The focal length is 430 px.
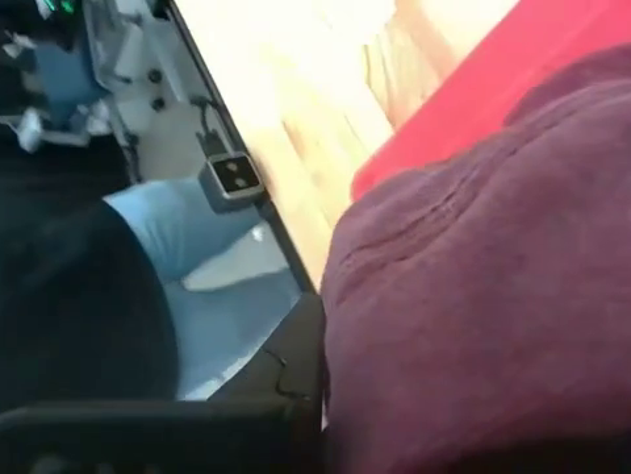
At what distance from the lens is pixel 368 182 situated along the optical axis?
261mm

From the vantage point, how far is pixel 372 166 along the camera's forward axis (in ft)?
0.840

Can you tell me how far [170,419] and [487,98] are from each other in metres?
0.223

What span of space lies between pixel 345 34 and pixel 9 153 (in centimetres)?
224.9

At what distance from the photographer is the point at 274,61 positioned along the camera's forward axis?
38.1 cm

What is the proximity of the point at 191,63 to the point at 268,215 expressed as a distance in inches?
7.81

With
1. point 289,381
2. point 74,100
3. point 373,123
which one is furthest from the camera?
point 74,100

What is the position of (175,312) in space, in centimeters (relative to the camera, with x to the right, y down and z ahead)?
(-25.3, 13.7, 75.4)

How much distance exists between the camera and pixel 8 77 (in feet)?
6.563

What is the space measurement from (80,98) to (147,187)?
1361 mm

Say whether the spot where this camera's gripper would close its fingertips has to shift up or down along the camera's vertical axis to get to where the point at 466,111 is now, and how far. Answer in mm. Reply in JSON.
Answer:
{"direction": "up", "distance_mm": 83}

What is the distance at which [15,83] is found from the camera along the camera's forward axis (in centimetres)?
201.2

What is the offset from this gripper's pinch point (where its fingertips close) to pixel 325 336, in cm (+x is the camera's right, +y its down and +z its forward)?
(-0.1, -0.1, -3.0)

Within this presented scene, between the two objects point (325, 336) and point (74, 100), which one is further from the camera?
point (74, 100)

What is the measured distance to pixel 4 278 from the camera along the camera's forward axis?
0.549 m

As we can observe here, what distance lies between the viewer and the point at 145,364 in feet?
2.184

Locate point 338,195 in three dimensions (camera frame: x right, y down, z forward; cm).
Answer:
(1.9, -3.5, 36.2)

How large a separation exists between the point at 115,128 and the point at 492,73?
2.486 m

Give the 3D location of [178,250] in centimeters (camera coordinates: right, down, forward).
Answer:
(-25.5, 2.6, 77.5)

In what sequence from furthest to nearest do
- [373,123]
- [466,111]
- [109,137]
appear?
[109,137]
[373,123]
[466,111]

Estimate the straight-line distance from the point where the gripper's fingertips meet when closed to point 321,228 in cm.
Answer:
27.5

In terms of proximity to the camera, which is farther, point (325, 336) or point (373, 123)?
point (373, 123)

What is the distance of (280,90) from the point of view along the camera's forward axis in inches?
15.06

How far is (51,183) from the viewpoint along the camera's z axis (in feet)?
6.682

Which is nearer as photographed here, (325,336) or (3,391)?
(325,336)

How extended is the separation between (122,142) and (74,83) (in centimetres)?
60.3

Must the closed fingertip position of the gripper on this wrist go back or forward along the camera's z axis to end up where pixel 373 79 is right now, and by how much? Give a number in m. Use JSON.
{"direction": "forward", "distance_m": 0.208}
